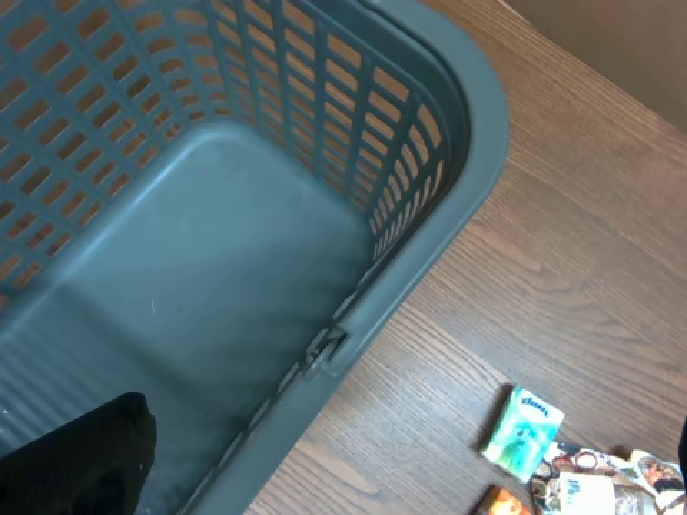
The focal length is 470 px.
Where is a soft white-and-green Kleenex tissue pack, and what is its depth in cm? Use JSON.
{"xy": [530, 419], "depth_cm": 44.8}
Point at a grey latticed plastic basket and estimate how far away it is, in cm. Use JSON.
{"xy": [219, 159], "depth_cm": 46.7}
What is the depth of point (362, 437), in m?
0.451
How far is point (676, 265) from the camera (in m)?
0.526
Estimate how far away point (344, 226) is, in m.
0.464
